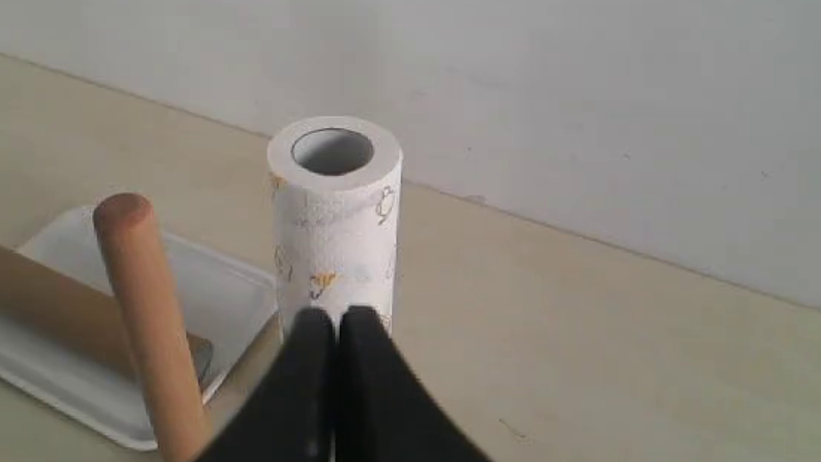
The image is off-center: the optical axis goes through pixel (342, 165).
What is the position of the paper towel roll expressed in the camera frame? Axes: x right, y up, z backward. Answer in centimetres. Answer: (-0.4, 0.0, -47.7)
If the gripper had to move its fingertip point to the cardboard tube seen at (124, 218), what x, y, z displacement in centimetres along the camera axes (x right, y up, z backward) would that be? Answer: (-8.9, 1.0, -18.2)
